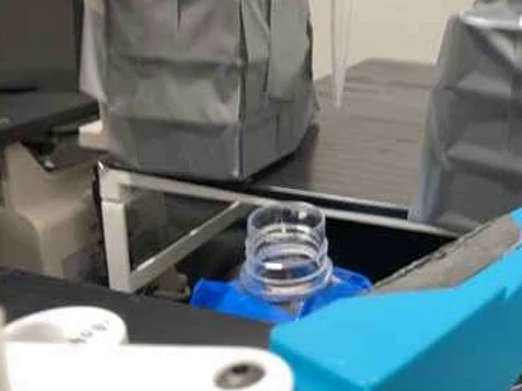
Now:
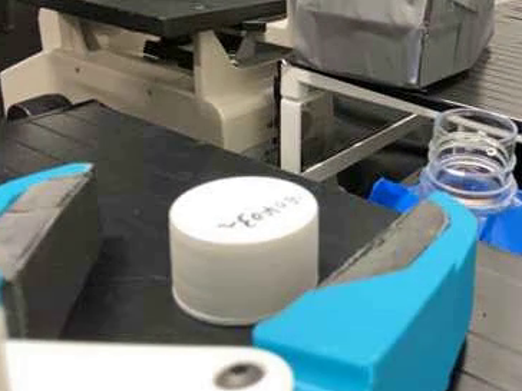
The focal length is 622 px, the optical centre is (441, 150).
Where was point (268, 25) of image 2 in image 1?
[81, 129]
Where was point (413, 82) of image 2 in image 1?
[236, 174]
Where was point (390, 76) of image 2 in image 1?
[213, 170]
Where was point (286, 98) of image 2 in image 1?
[106, 200]
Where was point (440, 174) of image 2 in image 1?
[258, 268]
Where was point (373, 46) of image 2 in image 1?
[192, 144]
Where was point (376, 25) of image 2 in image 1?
[193, 124]
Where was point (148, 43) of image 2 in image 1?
out of view
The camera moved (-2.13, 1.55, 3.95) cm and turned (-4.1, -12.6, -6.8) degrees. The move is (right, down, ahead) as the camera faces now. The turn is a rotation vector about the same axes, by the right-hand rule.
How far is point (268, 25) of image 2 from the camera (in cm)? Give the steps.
Match in image 1: (81, 129)
Lens distortion: too large to triangulate
Depth ≈ 41.6 cm
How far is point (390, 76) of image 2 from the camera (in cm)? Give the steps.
Match in image 1: (213, 170)
Lens distortion: small
Corrected for the turn = (213, 170) rotated by (4.1, 12.6, 6.8) degrees = (360, 108)
Disparity in y = 108 - 76 = 32 px
Pixels from centre = 108 - 150 = -42 px
Depth = (focal length * move down - pixels from centre * move ahead) / disparity = (622 * 1.55 - (-42) * 3.95) / 32 = (964.1 - (-165.9)) / 32 = 1130 / 32 = 35.3 cm
